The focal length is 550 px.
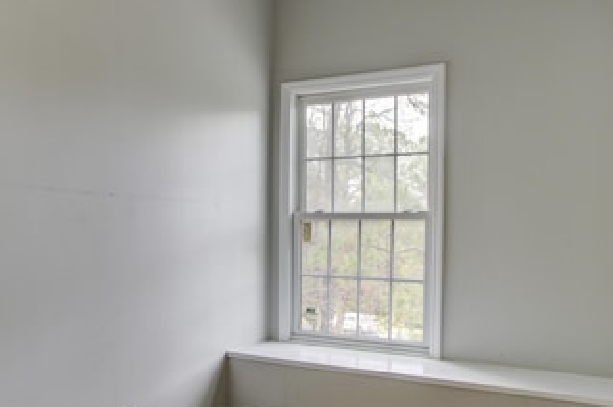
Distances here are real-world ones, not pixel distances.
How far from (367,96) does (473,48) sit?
26.8 inches

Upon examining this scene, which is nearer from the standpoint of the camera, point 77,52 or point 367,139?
point 77,52

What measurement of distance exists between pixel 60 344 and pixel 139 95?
119cm

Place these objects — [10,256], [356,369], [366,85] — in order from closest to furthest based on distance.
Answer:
[10,256] < [356,369] < [366,85]

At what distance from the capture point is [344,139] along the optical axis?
11.5 feet

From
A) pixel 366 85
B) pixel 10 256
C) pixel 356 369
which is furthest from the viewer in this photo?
pixel 366 85

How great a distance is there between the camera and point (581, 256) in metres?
2.72

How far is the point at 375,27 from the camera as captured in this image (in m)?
3.35

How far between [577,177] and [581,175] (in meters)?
0.02

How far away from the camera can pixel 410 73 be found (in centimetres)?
321

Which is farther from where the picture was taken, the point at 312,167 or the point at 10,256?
the point at 312,167

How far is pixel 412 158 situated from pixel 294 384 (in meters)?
1.47

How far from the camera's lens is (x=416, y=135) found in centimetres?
326

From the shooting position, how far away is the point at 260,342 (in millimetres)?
3485

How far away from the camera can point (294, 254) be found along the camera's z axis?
3593 millimetres

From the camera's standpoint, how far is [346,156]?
3490 mm

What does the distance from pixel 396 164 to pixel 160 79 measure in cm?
141

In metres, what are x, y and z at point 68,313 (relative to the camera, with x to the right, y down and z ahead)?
(-0.99, 0.47, 2.34)

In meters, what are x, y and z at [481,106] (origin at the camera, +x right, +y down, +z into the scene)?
(0.96, -0.52, 3.03)

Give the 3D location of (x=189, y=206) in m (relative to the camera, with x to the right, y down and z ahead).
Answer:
(-0.62, 0.02, 2.97)

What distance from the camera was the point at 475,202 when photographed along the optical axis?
301 centimetres

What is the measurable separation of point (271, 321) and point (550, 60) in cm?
225
